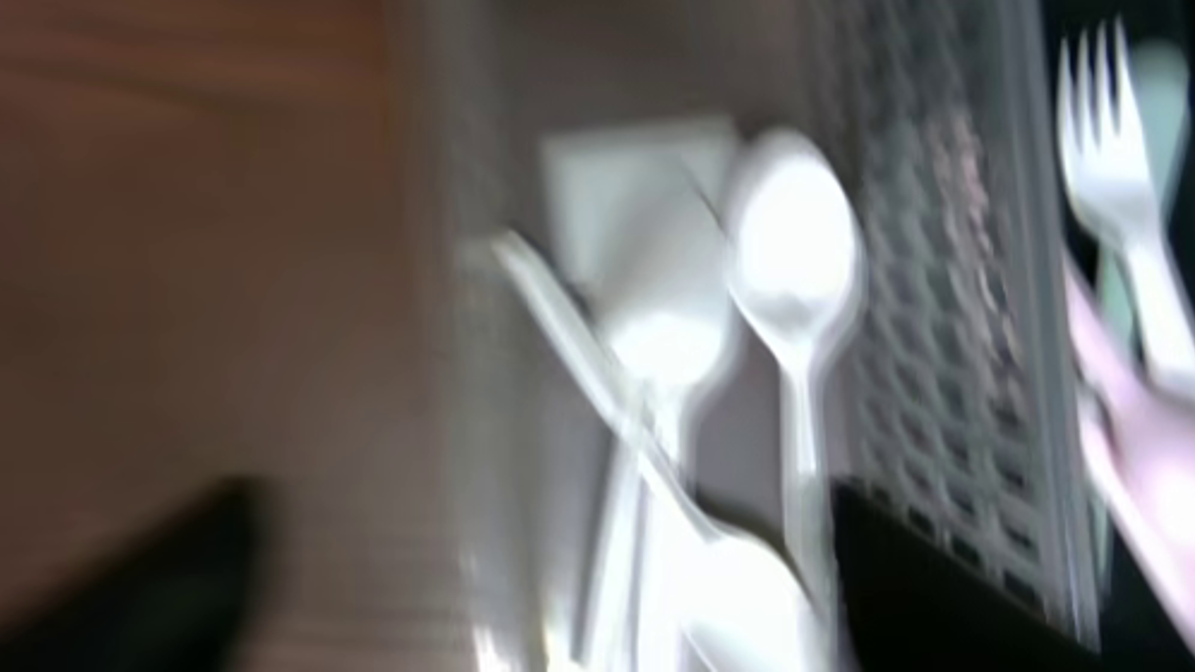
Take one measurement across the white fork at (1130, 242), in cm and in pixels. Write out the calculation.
True size ~ 11.2 cm
Edges: (1078, 48), (1171, 393)
Size in pixels = sqrt((1171 - 1078)**2 + (393 - 48)**2) = 357 px
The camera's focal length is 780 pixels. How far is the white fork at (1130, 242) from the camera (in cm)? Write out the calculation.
Distance = focal length * true size / size in pixels = 780 * 11.2 / 357 = 24.5 cm
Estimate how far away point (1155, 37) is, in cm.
24.2
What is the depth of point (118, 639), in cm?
5.9
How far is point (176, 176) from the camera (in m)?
0.246
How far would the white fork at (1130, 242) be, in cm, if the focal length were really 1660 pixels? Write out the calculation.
Distance = focal length * true size / size in pixels = 1660 * 11.2 / 357 = 52.1 cm
